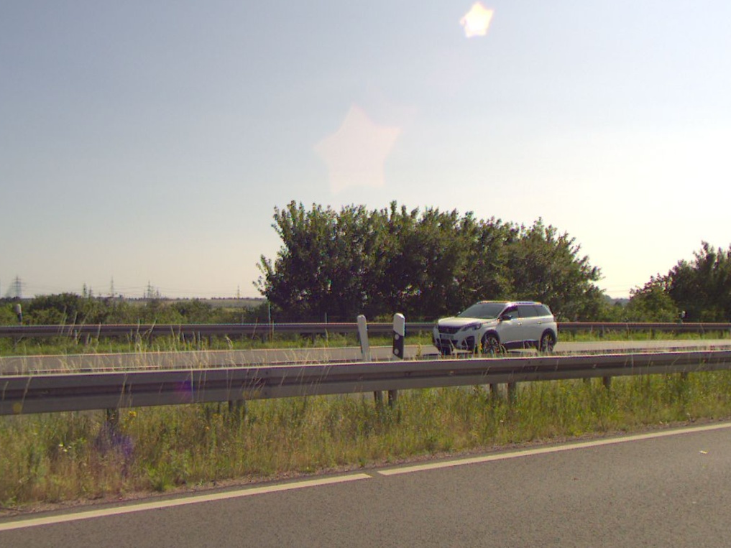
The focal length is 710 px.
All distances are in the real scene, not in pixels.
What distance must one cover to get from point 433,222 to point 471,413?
23.6m

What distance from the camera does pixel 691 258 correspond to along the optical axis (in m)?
49.7

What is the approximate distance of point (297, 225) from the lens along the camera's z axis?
28164 mm

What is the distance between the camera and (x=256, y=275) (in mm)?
29736

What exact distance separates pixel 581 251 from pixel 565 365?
34392mm

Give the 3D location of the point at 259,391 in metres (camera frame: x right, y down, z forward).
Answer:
(-1.03, 1.09, 6.72)

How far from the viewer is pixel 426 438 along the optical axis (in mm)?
7452

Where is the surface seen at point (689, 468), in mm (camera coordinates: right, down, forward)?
(2819, 1657, 6712)

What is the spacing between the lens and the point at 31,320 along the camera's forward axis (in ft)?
60.1

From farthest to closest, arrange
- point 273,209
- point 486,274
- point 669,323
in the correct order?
point 669,323
point 486,274
point 273,209

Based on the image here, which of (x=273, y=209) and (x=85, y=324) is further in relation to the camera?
(x=273, y=209)

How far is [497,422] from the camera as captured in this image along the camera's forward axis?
27.3 feet

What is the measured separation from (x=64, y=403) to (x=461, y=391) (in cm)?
479

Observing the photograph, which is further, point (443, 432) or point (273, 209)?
point (273, 209)

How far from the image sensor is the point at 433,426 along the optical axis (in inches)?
300

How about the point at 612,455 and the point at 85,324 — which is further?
the point at 85,324

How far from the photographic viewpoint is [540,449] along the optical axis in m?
7.09

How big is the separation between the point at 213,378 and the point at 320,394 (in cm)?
202

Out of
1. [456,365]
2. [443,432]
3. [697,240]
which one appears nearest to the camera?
[443,432]

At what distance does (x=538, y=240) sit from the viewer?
126 ft

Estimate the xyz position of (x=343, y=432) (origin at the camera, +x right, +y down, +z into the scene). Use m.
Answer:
(-0.24, 1.56, 7.28)

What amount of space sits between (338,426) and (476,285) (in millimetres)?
28080

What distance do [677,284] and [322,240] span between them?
2762cm
